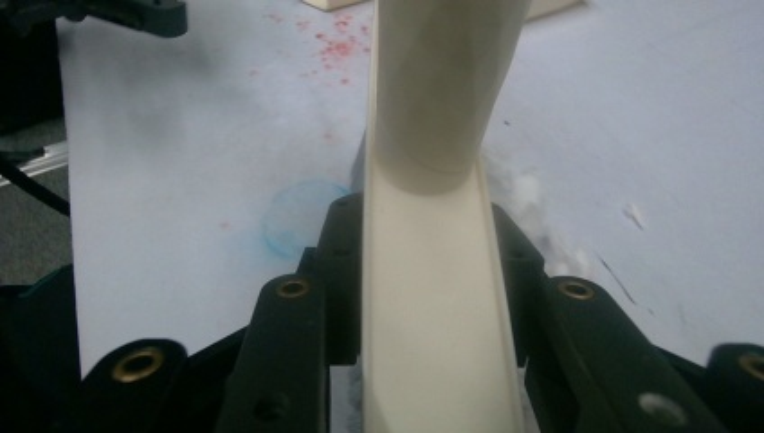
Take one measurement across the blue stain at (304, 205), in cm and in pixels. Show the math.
Real span ≈ 4.2 cm
Edges: (275, 252), (320, 180)
Span in the image = sqrt((320 - 275)^2 + (252 - 180)^2) = 85 px
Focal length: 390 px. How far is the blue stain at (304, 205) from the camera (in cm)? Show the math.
Distance from the camera = focal length * real span / span in the image = 390 * 4.2 / 85 = 19.3 cm
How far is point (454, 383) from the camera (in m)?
0.07
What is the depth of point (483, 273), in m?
0.08
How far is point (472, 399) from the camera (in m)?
0.07
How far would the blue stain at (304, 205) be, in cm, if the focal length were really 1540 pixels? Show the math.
Distance from the camera = focal length * real span / span in the image = 1540 * 4.2 / 85 = 76.1 cm
